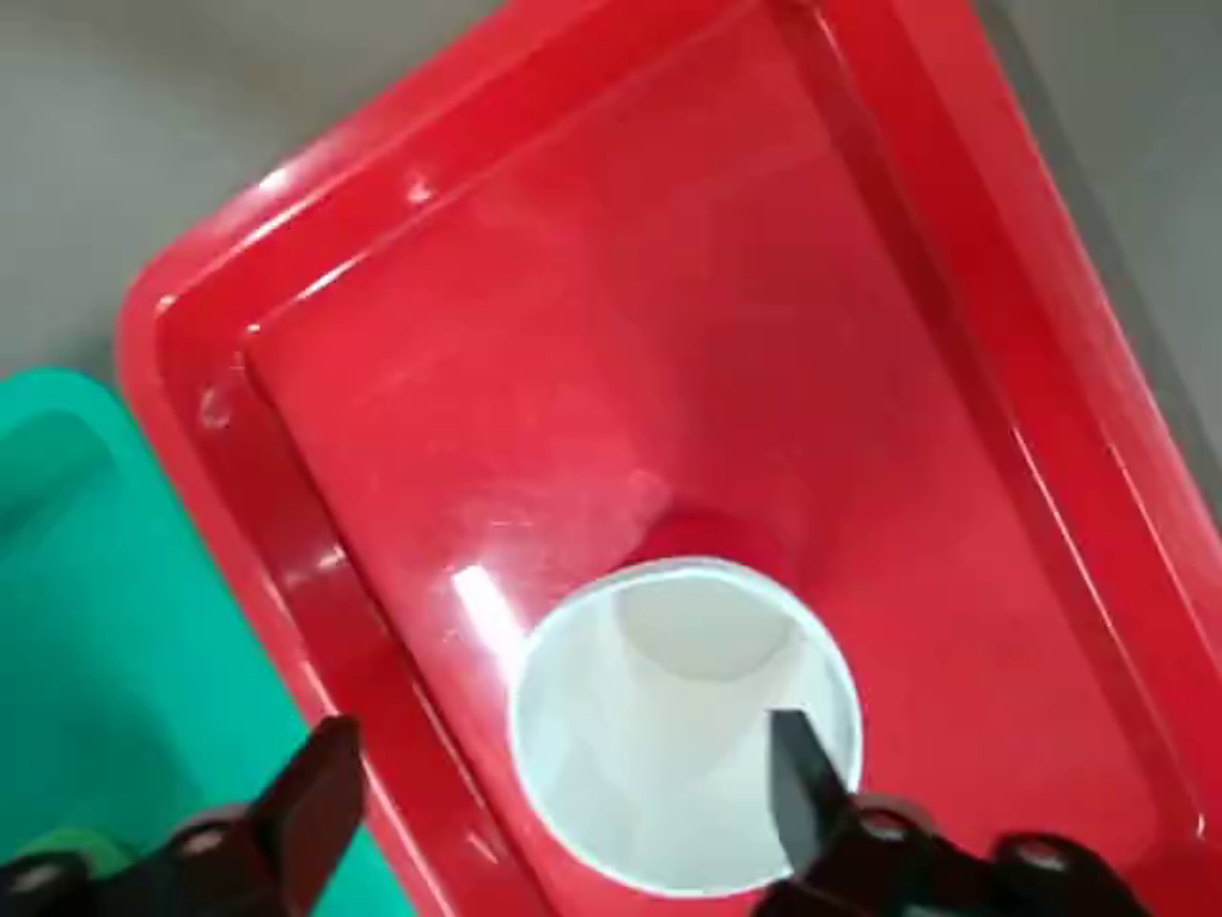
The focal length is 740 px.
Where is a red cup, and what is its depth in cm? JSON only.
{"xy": [667, 725], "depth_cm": 20.5}
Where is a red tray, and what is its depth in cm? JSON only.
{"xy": [917, 575], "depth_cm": 22.7}
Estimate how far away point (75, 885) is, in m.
0.09
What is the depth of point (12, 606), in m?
0.29
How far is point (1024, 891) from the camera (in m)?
0.09
